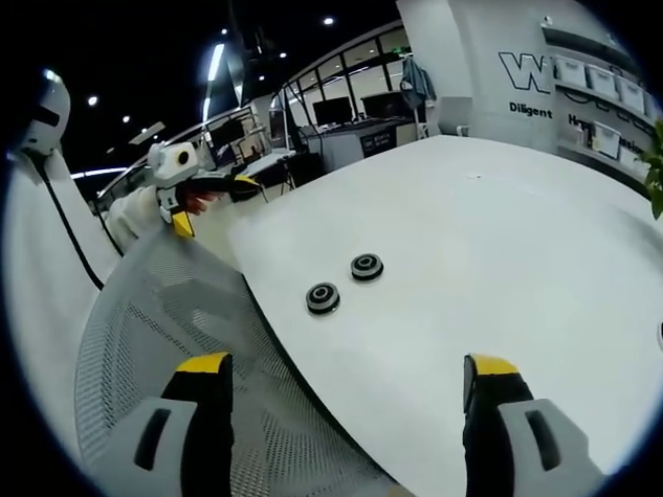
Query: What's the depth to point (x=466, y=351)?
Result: 0.173 metres
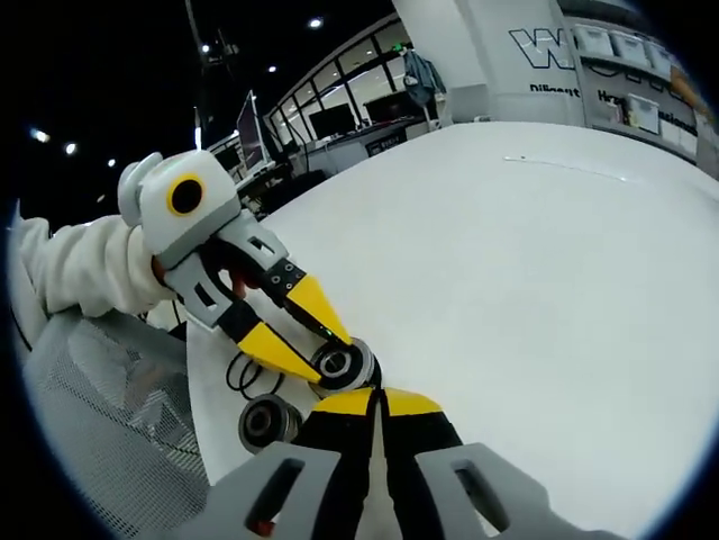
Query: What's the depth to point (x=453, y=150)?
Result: 0.492 metres
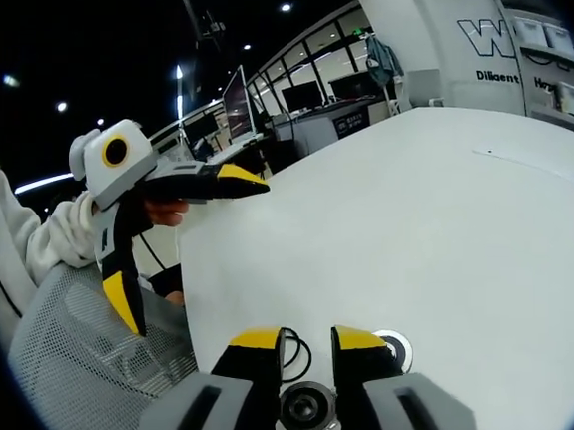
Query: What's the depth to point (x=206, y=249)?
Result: 0.384 metres
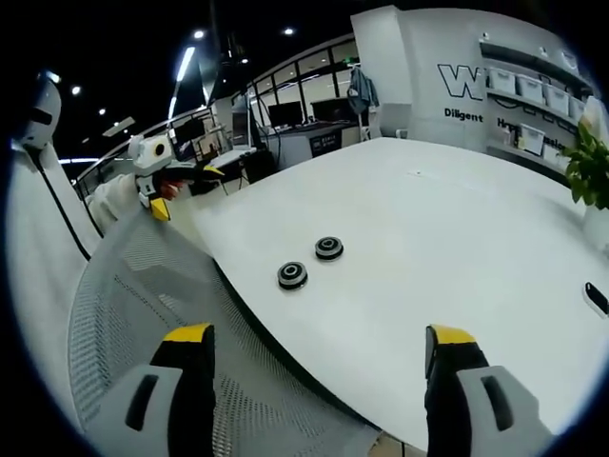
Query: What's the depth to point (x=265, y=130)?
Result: 2.698 metres
